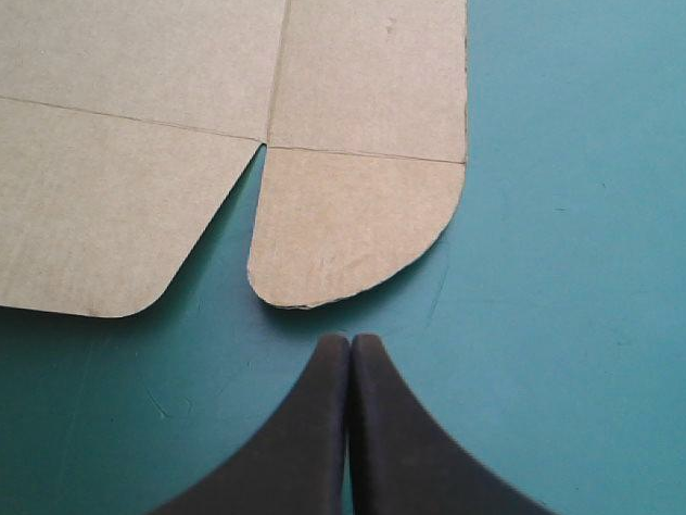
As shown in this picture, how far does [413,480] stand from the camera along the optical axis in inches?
2.69

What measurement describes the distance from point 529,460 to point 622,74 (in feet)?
0.664

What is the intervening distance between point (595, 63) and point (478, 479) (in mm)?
276

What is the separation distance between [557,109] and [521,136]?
0.087 ft

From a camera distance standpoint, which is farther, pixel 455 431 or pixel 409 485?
pixel 455 431

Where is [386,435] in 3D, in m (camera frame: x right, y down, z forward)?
(0.006, 0.026, 0.080)

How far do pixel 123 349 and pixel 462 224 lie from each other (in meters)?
0.152

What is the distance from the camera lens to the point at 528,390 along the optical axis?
0.216 m

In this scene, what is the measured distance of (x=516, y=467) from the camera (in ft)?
0.673

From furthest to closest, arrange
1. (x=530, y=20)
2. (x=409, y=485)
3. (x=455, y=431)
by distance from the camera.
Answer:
(x=530, y=20)
(x=455, y=431)
(x=409, y=485)

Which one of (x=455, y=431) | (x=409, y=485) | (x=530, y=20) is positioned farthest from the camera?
(x=530, y=20)

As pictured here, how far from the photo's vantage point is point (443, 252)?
0.780 ft

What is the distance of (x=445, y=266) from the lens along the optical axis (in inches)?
9.26

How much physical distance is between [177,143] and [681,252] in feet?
0.763

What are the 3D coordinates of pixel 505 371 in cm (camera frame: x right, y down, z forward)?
(6.5, 4.5, 21.8)

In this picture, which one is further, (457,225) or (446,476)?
(457,225)

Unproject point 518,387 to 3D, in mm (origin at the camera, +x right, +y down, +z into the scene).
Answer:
(69, 51, 216)

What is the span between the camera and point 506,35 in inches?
11.33

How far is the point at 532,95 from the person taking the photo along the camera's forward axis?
10.74 inches

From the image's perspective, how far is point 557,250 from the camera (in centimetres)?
24.0

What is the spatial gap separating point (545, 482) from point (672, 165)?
162 millimetres

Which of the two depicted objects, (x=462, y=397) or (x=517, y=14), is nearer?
(x=462, y=397)

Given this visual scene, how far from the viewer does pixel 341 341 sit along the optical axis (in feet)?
0.375
